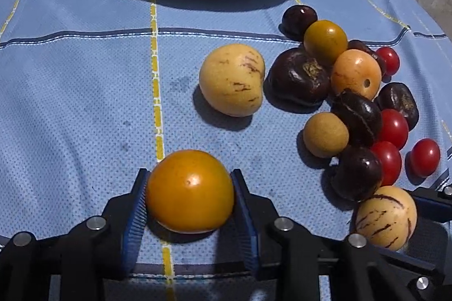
Suppose a hand passes sideways just in front of the lens, blocking the orange fruit at (189,193) earlier than the red tomato at (386,151). From which side, left or right, did it enter?
Answer:
left
After a horizontal flip of the image, would the orange fruit at (189,193) sit on the right side of the red tomato at (386,151)?
Answer:
yes
